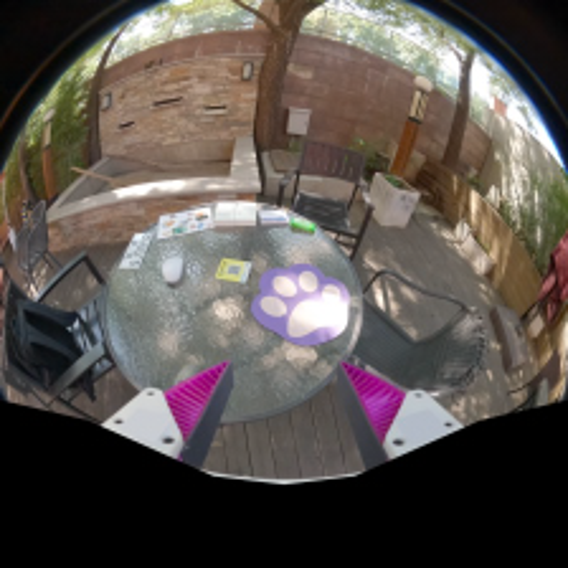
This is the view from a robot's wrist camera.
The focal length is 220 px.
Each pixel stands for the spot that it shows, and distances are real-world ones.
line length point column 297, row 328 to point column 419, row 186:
439.7 cm
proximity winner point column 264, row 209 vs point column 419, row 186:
point column 264, row 209
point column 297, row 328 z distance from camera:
49.4 cm
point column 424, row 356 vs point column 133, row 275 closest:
point column 133, row 275
